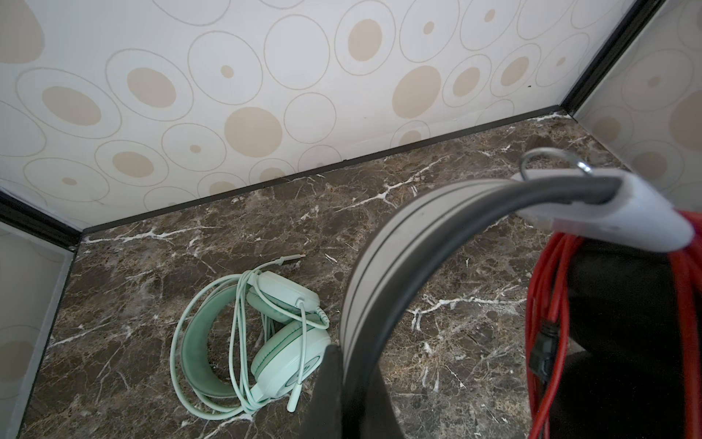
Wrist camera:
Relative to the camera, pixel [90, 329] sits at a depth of 0.40 meters.
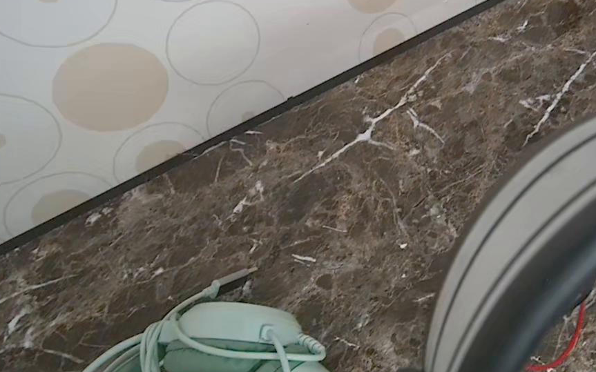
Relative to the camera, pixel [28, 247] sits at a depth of 0.60 meters.
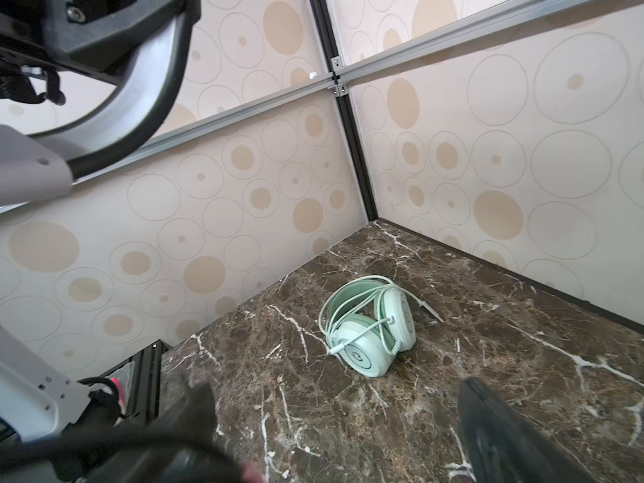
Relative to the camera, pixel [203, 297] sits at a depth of 0.79 meters.
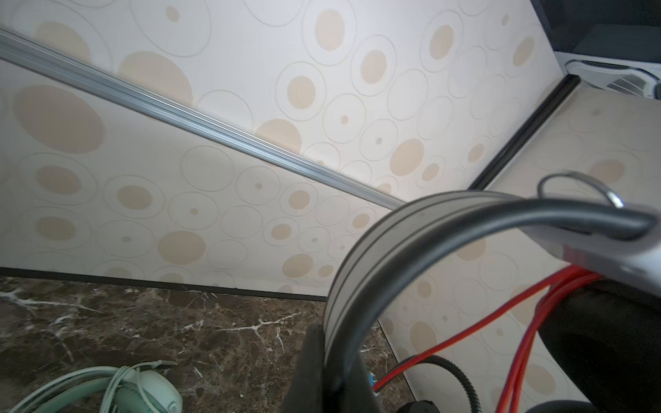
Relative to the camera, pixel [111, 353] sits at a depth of 0.44 meters.
